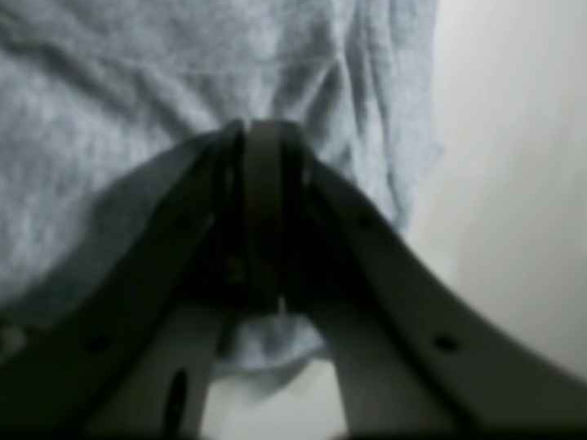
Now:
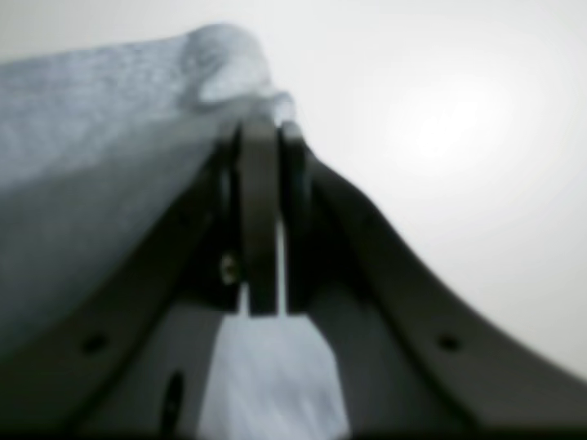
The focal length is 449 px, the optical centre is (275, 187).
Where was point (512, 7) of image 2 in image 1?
out of view
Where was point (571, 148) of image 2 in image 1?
out of view
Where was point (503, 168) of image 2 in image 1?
out of view
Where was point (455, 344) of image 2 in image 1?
on the gripper
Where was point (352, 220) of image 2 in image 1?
on the gripper
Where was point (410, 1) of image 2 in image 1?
out of view
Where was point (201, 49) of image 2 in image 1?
out of view
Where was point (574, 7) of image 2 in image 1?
out of view
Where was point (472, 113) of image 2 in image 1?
out of view
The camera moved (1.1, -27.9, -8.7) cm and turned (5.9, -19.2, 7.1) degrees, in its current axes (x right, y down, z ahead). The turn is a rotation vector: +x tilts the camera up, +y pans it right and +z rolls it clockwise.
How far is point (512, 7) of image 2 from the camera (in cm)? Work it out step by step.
Same point in image 1: out of view, so can't triangulate
Estimated depth ≈ 21.6 cm
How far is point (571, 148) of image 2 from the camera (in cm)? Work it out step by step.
Same point in image 1: out of view, so can't triangulate
Estimated depth ≈ 22.7 cm
